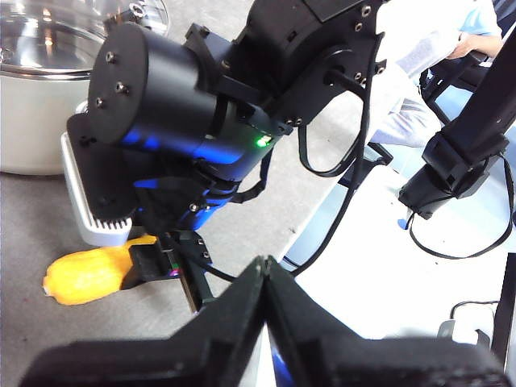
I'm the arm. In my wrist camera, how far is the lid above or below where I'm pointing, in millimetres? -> 91 millimetres up
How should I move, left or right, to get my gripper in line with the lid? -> left
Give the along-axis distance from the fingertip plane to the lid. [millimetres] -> 350 millimetres
